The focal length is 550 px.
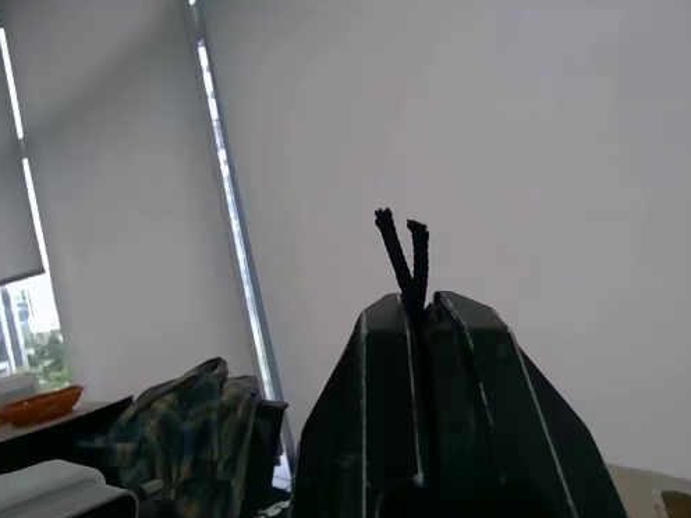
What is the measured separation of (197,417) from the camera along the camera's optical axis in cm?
101.9

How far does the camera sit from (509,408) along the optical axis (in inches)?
2.54

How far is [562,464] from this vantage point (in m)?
0.061

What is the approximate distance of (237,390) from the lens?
1.053 metres

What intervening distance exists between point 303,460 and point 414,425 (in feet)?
0.046

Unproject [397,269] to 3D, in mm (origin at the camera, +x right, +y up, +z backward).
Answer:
(9, -2, -95)

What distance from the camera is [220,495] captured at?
95.2 centimetres

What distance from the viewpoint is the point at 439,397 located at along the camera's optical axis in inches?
2.78

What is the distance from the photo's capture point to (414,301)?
3.52 inches

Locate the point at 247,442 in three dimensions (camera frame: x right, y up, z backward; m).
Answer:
(-0.171, -0.322, -0.967)

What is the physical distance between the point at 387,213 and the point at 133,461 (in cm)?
106.1

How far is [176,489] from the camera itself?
3.214ft

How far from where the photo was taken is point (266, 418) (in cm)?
95.5

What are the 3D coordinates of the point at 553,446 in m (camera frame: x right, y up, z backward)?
(0.024, -0.021, -0.062)

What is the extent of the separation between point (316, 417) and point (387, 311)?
2.3 centimetres
